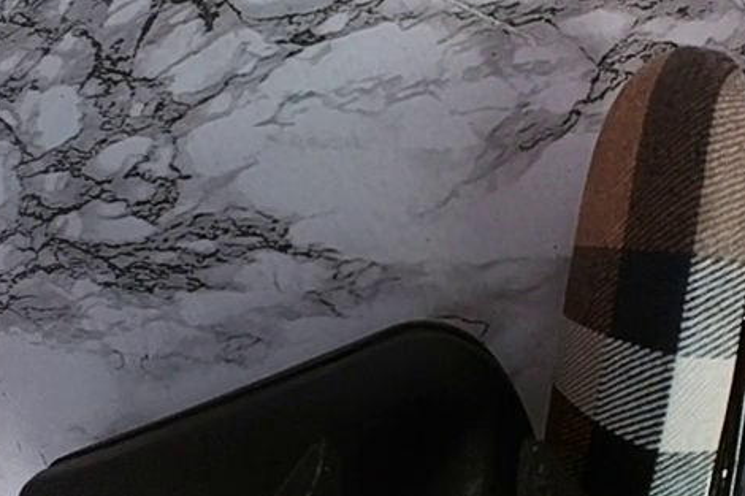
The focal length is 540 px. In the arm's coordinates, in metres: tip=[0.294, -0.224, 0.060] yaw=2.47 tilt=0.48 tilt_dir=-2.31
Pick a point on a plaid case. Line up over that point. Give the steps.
Plaid case: pixel (658, 279)
Spot straight below the gripper: (425, 428)
Error right in the image ≈ 0.038 m
Error up in the image ≈ 0.036 m
Image right, in the arm's axes = (cos(yaw), sin(yaw)) = (cos(2.47), sin(2.47)) = (-0.783, 0.622)
Image up, in the arm's axes = (-sin(yaw), cos(yaw)) = (-0.622, -0.783)
Move = error right × image right + error up × image up = 0.038 × (-0.783, 0.622) + 0.036 × (-0.622, -0.783) = (-0.052, -0.005) m
Goal = tip + move = (0.294, -0.224) + (-0.052, -0.005) = (0.242, -0.229) m
Length of the move = √((-0.052)² + (-0.005)²) = 0.052 m
Lined up before the move (within 0.02 m)? 0.052 ≥ 0.02, so no
